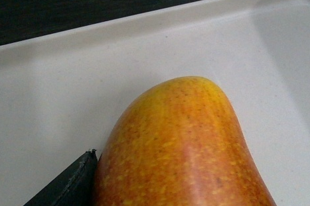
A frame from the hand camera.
my fingertips and the mango at pixel (188,173): how far apart (centimeters)? 2.7 cm
